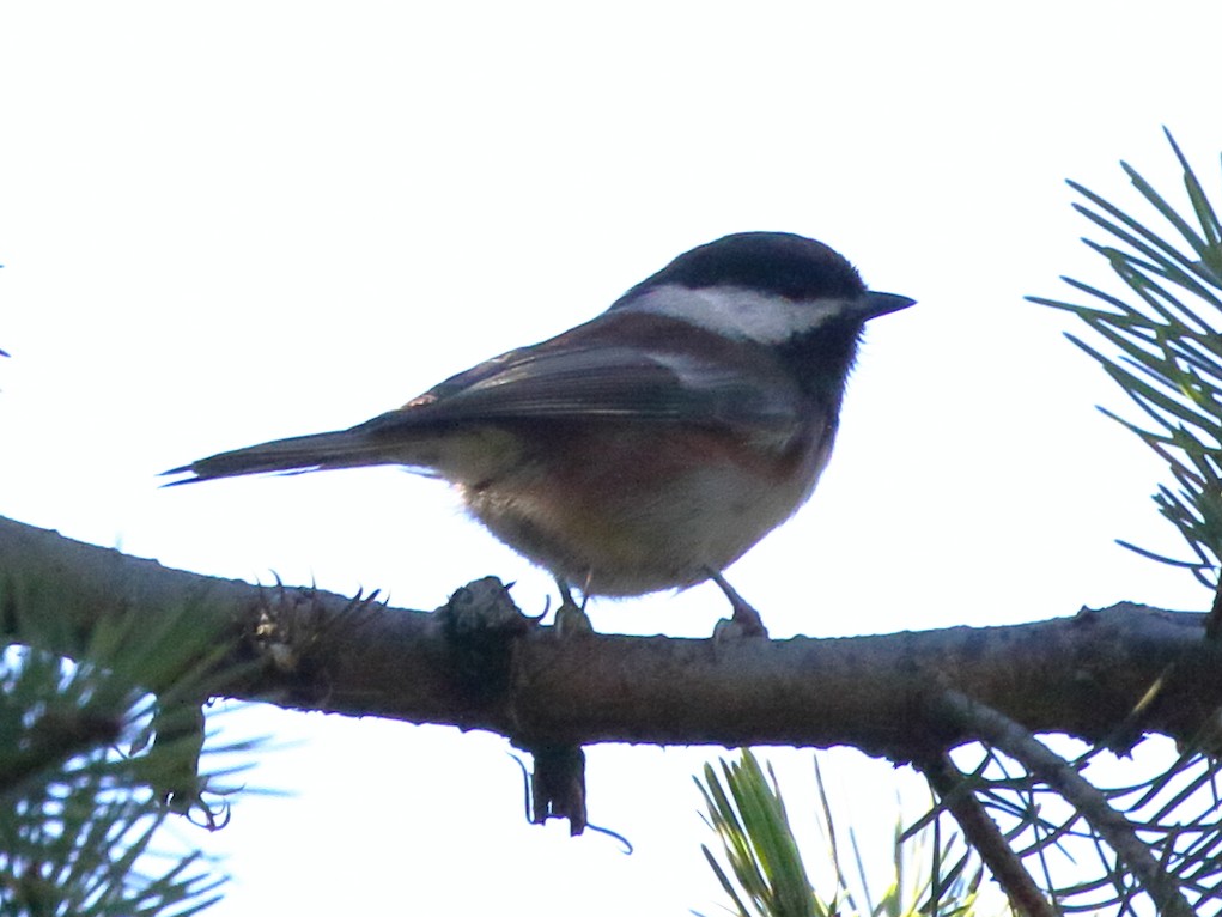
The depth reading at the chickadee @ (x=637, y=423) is 348 mm.
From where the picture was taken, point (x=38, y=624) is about 178 mm away.
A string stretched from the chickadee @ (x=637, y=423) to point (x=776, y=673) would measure 107 mm.
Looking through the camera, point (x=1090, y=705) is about 242 mm away.
